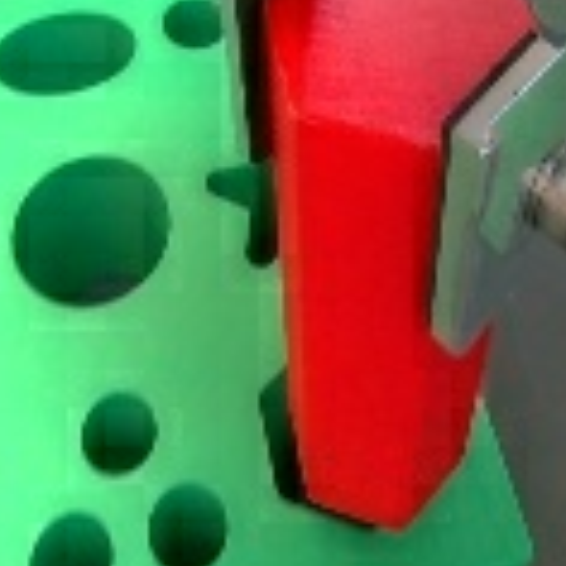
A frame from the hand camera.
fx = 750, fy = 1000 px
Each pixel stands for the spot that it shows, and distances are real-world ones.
Pixel column 285, row 554 and pixel column 477, row 112: distance? Roughly is fine. approximately 12 centimetres
What's the range from the camera to pixel column 79, row 453? Roughly is fine. approximately 21 centimetres
Please compute the straight-line distance between pixel column 381, row 290 and pixel column 79, row 453. Roughly is fine. approximately 11 centimetres
How far back from pixel column 477, row 112 is pixel column 184, row 376 along the optical axis? Roughly is fine. approximately 11 centimetres
How far is pixel column 165, row 429 from where the picture was taken? Roughly is fine. approximately 22 centimetres
Say the depth of pixel column 290, row 179. Roughly is fine. approximately 13 centimetres
How far are pixel column 290, row 179 and pixel column 184, row 376 from each other? Roughly is fine. approximately 10 centimetres
